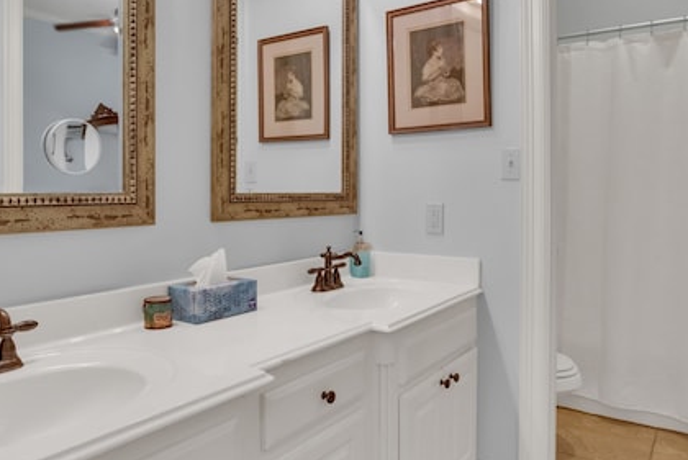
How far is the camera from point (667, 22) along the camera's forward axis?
247cm

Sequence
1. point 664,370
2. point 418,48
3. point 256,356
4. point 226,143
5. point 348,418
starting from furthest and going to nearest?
point 664,370, point 418,48, point 226,143, point 348,418, point 256,356

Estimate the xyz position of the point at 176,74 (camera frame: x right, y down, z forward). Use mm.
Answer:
(-483, -449, 1484)

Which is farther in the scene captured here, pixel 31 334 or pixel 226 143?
pixel 226 143

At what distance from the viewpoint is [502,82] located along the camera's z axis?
6.08 feet

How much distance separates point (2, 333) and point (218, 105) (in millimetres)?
858

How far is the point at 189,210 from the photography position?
1.56 m

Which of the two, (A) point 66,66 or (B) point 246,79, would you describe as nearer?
(A) point 66,66

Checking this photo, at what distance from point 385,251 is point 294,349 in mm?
1055

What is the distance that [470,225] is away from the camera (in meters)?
1.95

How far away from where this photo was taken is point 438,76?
77.8 inches

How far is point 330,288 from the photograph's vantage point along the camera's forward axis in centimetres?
187

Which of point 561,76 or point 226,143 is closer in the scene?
point 226,143

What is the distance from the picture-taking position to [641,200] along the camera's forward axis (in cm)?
258

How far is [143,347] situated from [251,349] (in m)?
0.24

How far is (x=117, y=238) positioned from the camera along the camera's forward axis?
1371 millimetres

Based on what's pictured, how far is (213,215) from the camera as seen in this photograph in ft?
5.35

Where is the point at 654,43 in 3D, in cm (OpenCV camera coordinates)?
(148, -89, 249)

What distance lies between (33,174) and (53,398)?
0.50m

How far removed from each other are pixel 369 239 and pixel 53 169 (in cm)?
127

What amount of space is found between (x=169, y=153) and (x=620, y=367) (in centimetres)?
236

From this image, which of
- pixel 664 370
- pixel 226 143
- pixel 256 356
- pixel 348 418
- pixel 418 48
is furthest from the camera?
pixel 664 370

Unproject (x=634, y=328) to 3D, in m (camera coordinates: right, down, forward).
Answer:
(1.40, 0.47, 2.63)
